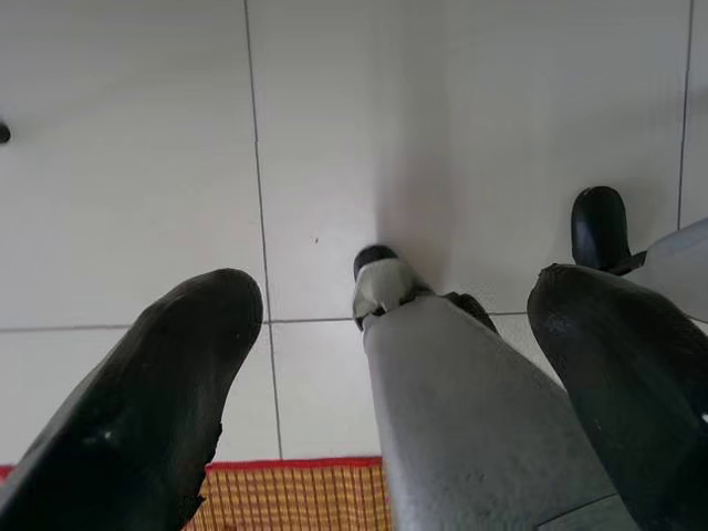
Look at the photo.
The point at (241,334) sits 9.2 cm from the camera.
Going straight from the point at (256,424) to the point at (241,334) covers 62.7 cm.
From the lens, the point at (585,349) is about 8.1 cm away.
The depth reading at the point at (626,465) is 7.3 cm.
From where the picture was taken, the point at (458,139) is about 59.8 cm away.
